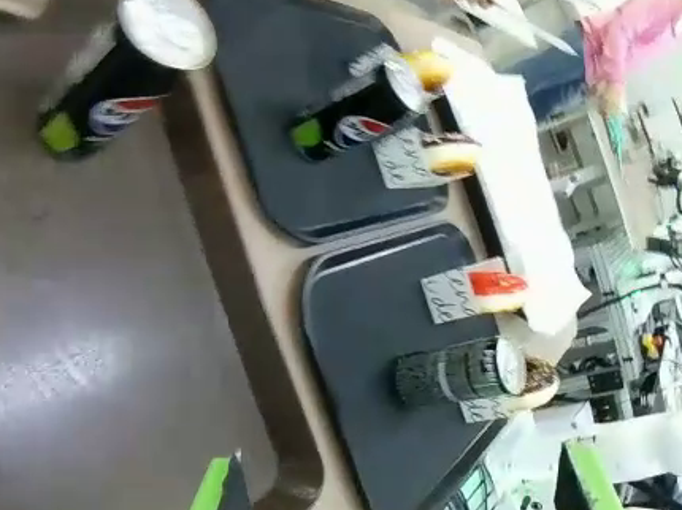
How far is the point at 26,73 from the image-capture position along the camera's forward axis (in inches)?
12.42

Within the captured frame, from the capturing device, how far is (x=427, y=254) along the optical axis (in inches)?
24.71

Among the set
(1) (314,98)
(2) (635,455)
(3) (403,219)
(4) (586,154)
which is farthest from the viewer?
(4) (586,154)

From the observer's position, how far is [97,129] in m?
0.294

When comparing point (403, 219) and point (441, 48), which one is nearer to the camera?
point (403, 219)

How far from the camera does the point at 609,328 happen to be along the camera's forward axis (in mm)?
2446

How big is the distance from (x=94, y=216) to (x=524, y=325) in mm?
637

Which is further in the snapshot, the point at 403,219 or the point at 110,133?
the point at 403,219

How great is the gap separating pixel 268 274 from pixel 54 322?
0.181 m

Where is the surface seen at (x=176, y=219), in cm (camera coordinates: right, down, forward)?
(-11.2, -2.5, 38.2)

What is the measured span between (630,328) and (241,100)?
2.439 m

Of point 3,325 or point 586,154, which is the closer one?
point 3,325

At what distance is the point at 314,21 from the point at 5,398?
1.588 ft

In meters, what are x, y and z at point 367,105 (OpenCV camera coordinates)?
(0.021, -0.124, 0.466)

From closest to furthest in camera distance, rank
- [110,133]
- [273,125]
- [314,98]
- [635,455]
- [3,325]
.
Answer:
[3,325] < [110,133] < [273,125] < [314,98] < [635,455]

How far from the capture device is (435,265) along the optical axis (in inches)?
24.91

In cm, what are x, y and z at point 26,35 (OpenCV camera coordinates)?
(-20.7, -14.5, 31.9)

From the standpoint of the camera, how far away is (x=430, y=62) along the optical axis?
0.617 metres

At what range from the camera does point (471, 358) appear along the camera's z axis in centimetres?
46.4

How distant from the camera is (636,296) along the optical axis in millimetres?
2494

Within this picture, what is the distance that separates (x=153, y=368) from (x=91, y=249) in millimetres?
81

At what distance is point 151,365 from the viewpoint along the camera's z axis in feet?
1.099

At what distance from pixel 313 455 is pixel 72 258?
211 millimetres
